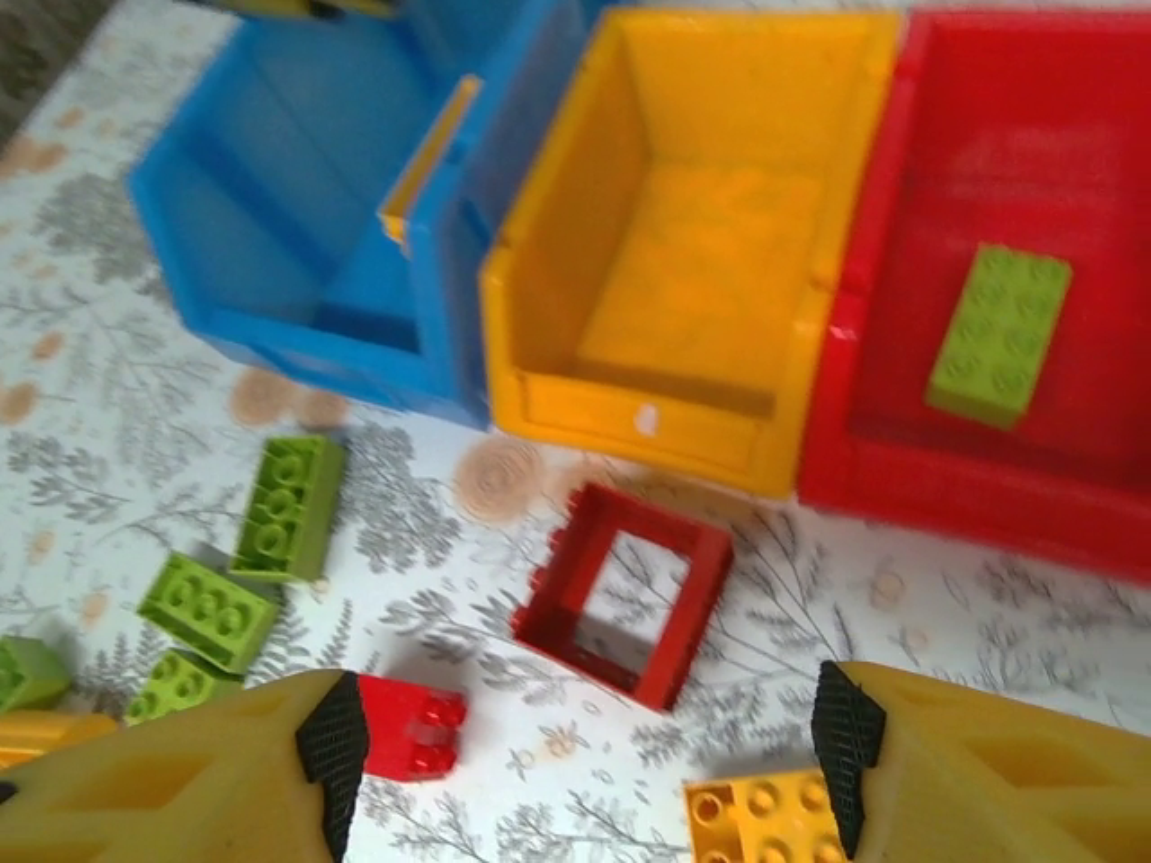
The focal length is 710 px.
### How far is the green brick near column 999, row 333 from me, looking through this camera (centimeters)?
25.3cm.

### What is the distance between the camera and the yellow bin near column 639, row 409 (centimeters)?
25.6cm.

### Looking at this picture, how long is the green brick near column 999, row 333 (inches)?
2.6in.

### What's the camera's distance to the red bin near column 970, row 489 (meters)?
0.217m.

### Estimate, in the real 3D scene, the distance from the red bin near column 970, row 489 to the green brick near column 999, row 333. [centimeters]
7.2cm.

